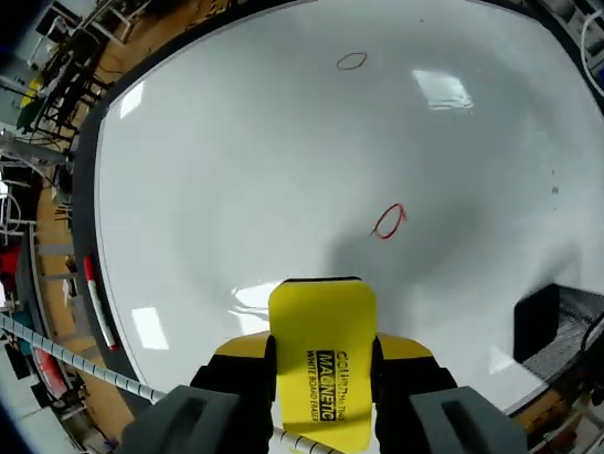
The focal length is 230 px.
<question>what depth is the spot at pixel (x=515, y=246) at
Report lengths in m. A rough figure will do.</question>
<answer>It's 0.14 m away.</answer>
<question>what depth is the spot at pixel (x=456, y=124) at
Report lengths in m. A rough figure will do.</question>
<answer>It's 0.16 m away.</answer>
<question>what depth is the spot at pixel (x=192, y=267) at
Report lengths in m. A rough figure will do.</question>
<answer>It's 0.20 m away.</answer>
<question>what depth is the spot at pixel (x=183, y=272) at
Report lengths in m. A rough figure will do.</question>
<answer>It's 0.20 m away.</answer>
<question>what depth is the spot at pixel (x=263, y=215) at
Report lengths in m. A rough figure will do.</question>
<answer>It's 0.19 m away.</answer>
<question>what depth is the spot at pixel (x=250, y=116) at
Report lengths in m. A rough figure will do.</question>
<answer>It's 0.20 m away.</answer>
